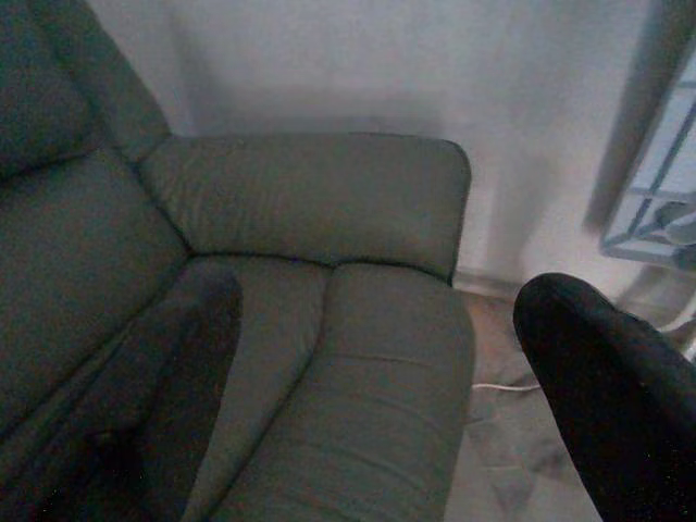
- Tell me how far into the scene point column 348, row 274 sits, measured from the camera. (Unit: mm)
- That's 712 millimetres.
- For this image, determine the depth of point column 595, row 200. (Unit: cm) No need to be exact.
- The depth is 104 centimetres.
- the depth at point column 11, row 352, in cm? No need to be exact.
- Depth: 58 centimetres.
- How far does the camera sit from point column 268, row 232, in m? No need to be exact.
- 0.79 metres, roughly.
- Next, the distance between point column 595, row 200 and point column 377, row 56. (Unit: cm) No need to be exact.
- Around 61 centimetres.
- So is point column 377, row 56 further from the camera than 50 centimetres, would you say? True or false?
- true
